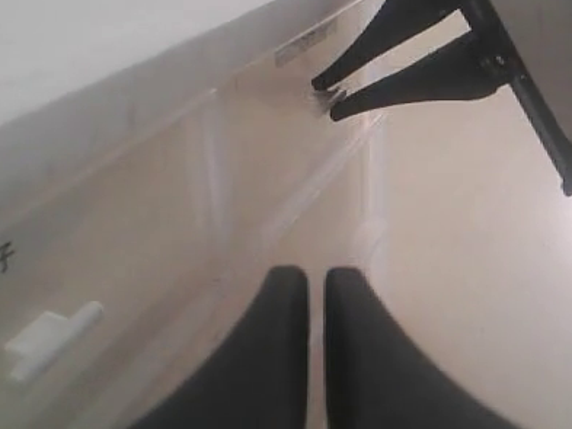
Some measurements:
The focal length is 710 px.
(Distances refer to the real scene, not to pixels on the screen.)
From point (144, 128) to point (127, 341) it is 0.065 m.
From point (527, 304) to point (99, 178) it is 0.334 m.
From point (514, 320) to point (3, 261) it is 0.340 m.
Measured from the camera, point (527, 304) is 0.451 m away.
Along the camera's viewing axis, point (514, 320) is 0.439 m out.
